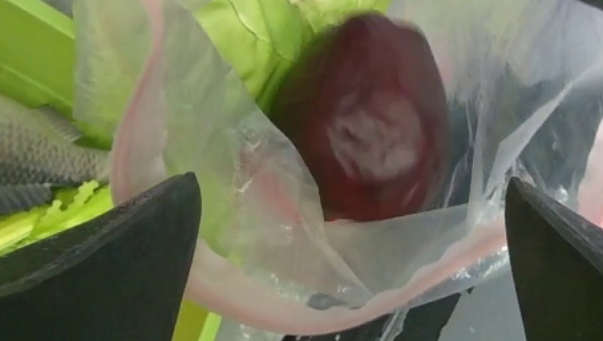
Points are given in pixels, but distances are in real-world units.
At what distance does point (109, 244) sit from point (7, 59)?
26.1cm

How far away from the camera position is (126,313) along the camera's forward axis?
11.3 centimetres

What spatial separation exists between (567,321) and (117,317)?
0.080 m

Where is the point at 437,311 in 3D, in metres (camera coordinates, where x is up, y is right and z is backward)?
(-0.121, 0.118, -0.494)

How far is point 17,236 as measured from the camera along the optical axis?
12.41 inches

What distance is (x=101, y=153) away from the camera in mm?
340

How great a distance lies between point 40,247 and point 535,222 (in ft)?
0.307

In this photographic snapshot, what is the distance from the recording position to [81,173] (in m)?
0.329

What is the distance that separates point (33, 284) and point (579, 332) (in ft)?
0.274

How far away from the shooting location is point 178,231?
13.9 cm

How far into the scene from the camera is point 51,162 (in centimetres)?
31.9

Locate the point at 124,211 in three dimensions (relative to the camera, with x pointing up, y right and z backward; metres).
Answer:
(-0.008, -0.034, -0.120)

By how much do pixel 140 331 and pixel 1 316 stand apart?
0.144 feet

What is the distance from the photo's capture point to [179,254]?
0.139 metres

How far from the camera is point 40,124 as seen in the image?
319mm

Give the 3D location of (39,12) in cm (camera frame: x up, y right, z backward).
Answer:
(7.5, -12.2, -28.0)

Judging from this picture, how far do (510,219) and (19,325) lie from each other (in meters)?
0.105

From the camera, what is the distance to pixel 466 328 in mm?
509
